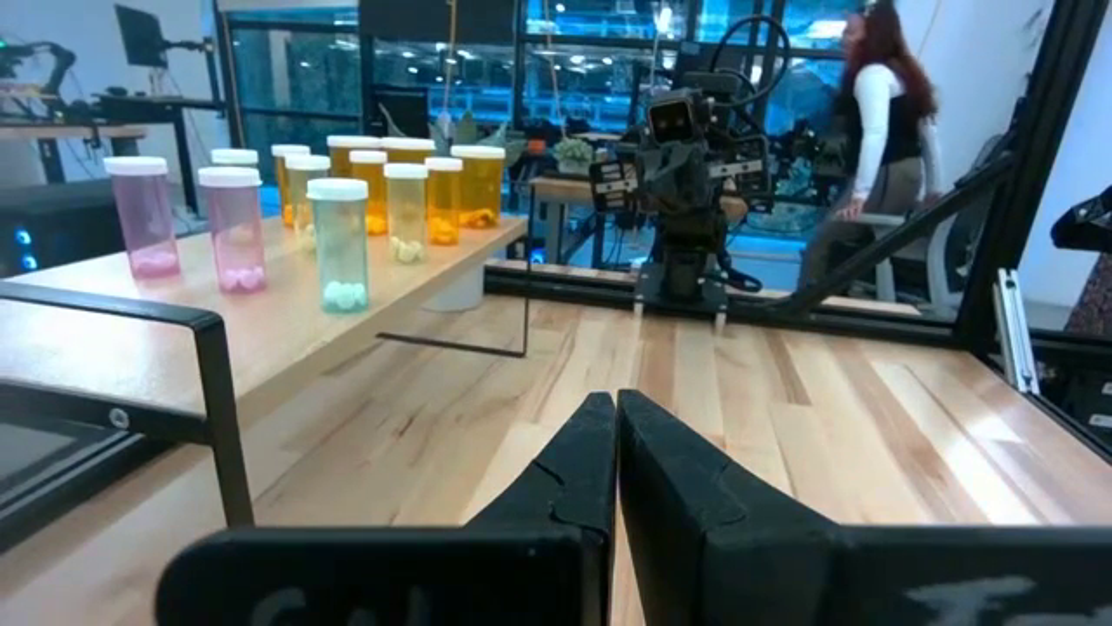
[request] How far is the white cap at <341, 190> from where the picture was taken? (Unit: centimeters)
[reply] It's roughly 25.7cm from the lens.
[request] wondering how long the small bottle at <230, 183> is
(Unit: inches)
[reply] I'd say 2.5in.
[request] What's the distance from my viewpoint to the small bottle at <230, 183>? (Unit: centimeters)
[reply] Roughly 27.4cm.
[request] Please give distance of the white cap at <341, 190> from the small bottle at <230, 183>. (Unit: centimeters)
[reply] Looks like 6.4cm.
